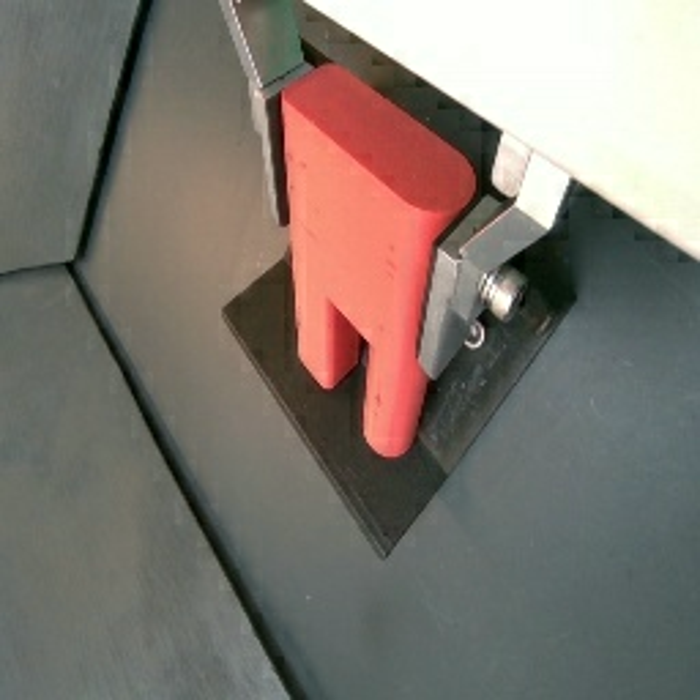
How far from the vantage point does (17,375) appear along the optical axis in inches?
12.67

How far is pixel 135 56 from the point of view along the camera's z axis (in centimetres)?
29.2

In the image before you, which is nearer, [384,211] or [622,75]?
[622,75]

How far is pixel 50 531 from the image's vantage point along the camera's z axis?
0.926 feet

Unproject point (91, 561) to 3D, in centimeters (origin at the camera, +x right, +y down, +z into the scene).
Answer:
(-16.3, 10.4, 27.6)

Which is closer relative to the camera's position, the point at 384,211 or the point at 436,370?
the point at 384,211

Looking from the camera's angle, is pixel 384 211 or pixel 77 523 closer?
pixel 384 211

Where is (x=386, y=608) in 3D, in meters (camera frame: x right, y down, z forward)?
(0.024, 0.101, 0.222)

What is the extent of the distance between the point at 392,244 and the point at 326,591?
177 millimetres

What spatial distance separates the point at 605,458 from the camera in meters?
0.164

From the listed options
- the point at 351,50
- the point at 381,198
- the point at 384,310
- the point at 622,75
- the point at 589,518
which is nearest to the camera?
the point at 622,75

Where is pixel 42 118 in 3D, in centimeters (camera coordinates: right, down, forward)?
(-21.2, -12.3, 29.9)

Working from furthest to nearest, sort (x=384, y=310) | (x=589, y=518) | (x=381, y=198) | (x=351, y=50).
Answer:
(x=351, y=50)
(x=589, y=518)
(x=384, y=310)
(x=381, y=198)

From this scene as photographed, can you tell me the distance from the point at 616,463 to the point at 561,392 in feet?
0.090

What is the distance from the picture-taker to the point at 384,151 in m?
0.118

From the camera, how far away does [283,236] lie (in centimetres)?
23.8

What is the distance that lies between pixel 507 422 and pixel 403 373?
0.061 m

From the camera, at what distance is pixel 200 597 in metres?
0.269

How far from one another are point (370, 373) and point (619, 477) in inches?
3.93

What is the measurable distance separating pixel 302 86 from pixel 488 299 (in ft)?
0.245

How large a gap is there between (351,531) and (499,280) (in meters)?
0.154

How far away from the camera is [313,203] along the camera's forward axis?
0.461 feet

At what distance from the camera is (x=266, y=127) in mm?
138
